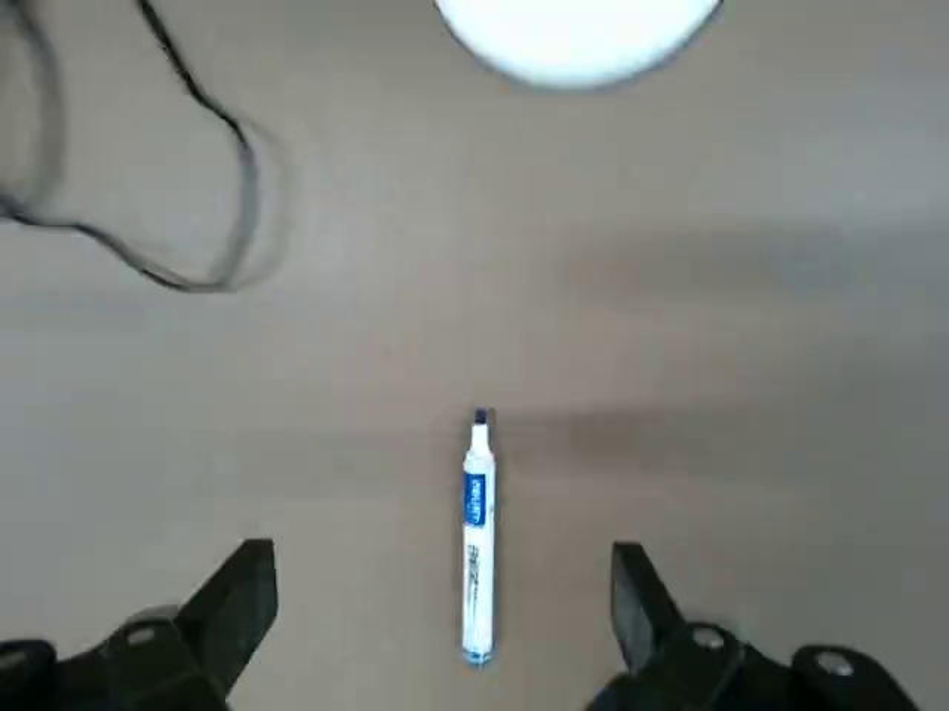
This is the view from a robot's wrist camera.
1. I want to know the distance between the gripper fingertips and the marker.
~14.8 centimetres.
